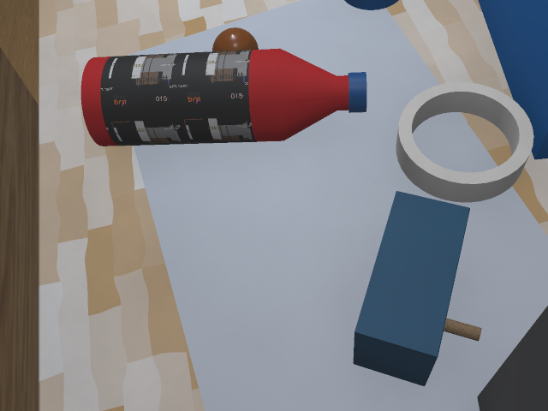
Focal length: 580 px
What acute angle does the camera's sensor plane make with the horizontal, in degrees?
33
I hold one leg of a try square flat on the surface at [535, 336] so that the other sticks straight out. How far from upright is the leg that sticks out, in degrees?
90
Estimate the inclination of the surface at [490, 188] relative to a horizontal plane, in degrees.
90
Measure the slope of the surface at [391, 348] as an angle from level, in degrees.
90
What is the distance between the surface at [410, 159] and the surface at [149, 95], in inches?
7.7
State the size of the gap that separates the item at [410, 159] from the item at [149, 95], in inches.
1.0
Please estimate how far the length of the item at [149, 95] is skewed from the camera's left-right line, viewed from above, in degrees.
3
